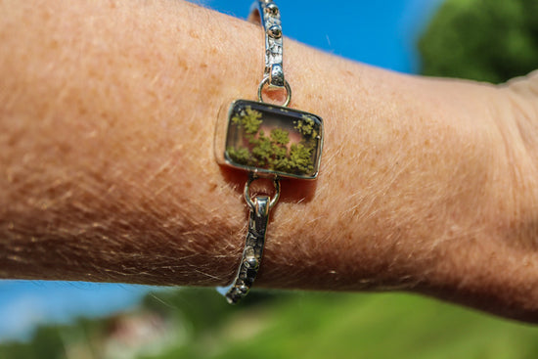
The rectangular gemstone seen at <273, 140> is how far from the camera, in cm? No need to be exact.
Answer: Roughly 15 centimeters from the viewpoint.
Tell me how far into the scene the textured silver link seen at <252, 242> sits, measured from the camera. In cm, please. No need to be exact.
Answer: Approximately 16 centimeters.
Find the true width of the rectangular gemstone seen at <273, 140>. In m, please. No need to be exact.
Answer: Around 0.02 meters across.
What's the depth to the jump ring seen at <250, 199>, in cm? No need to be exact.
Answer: About 16 centimeters from the camera.
